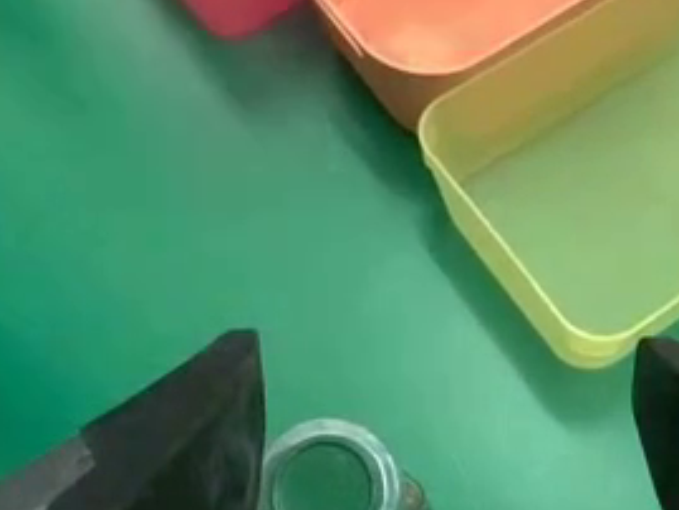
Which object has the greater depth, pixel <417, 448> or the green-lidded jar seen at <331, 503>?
Pixel <417, 448>
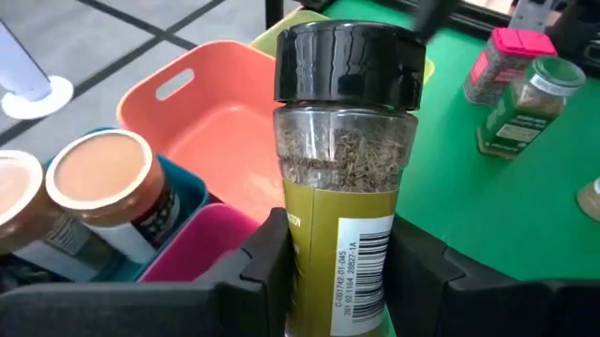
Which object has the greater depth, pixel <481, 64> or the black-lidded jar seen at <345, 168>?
Pixel <481, 64>
